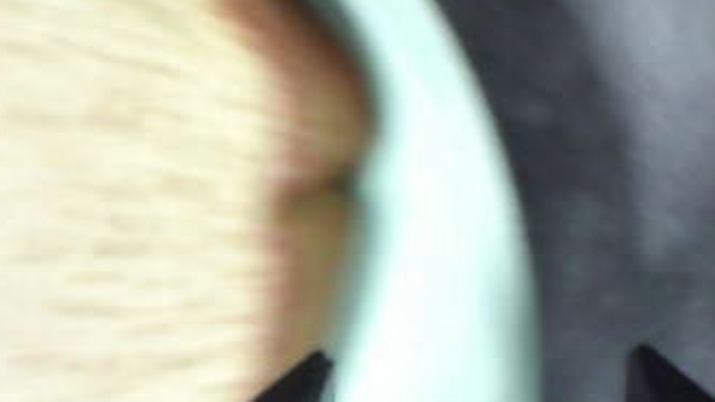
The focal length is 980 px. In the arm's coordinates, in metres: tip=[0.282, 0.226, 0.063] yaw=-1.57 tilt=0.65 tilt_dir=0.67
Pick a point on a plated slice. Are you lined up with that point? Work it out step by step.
Plated slice: pixel (44, 257)
Where the gripper would land if lowered straight down: (573, 361)
Error right in the picture ≈ -0.088 m
Error up in the picture ≈ 0.015 m
Picture right, in the arm's axes = (cos(yaw), sin(yaw)) = (cos(-1.57), sin(-1.57)) = (0.001, -1.000)
Picture up, in the arm's axes = (-sin(yaw), cos(yaw)) = (1.000, 0.001)
Move = error right · picture right + error up · picture up = -0.088 · (0.001, -1.000) + 0.015 · (1.000, 0.001) = (0.015, 0.088) m
Goal = tip + move = (0.282, 0.226) + (0.015, 0.088) = (0.297, 0.314) m
Distance to move = √(0.015² + 0.088²) = 0.089 m
Lined up (within 0.02 m)? 0.089 ≥ 0.02, so no
